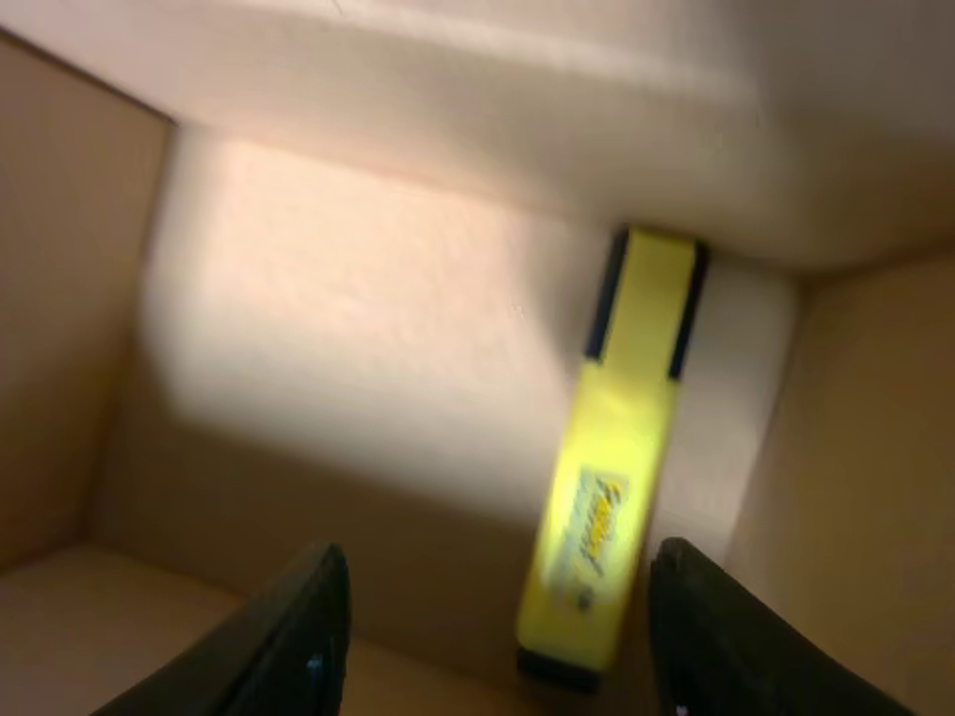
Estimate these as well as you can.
How far is the yellow marker at <627, 386> from where the fingertips are? [cm] Round it. Don't use digits.
Seven centimetres
